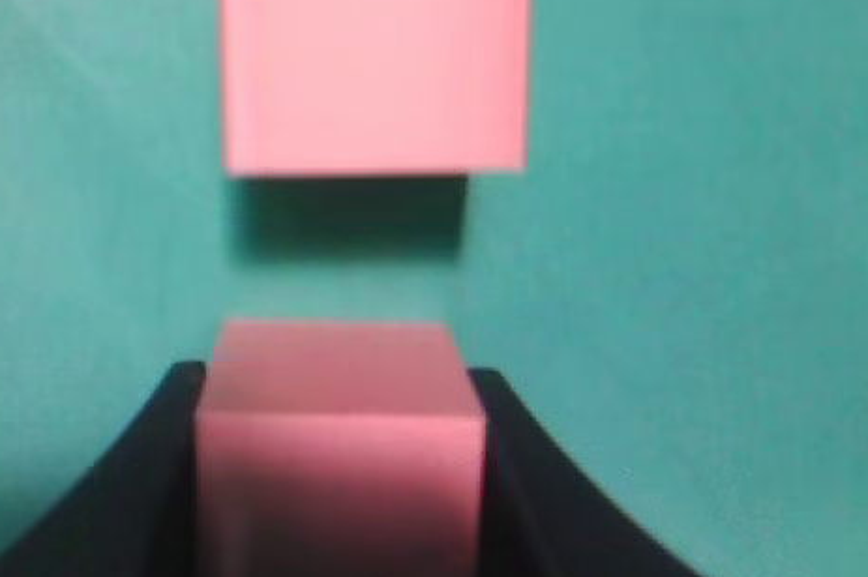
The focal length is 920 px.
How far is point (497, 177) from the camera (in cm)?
11.9
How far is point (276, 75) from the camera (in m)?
0.088
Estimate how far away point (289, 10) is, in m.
0.087
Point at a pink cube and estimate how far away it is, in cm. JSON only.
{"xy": [338, 478], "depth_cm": 9.5}
